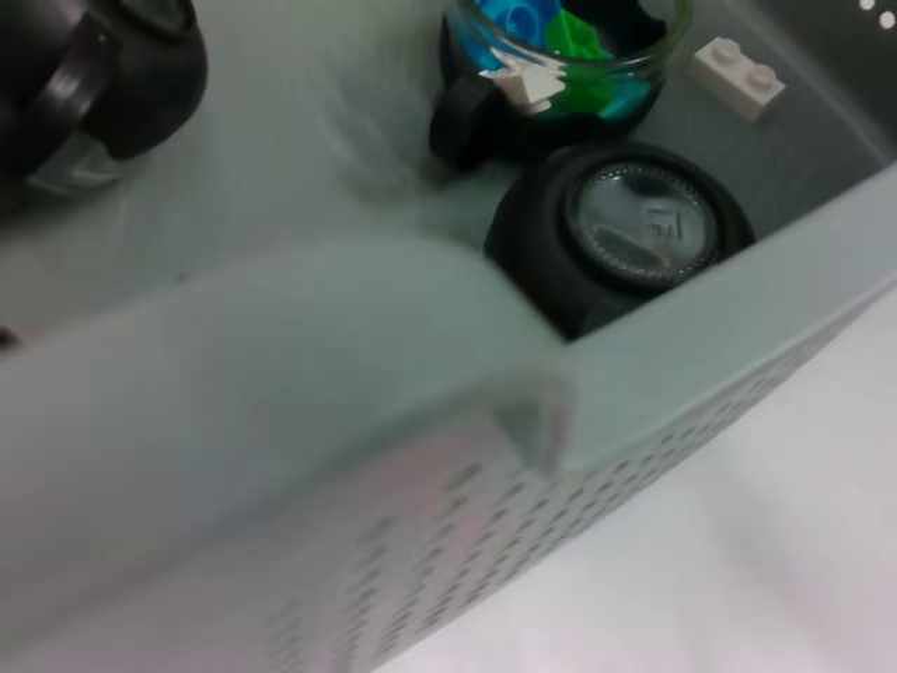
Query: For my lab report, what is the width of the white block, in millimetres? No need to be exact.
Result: 19 mm
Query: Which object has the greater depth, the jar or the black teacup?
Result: the jar
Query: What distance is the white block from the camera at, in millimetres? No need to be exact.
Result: 304 mm
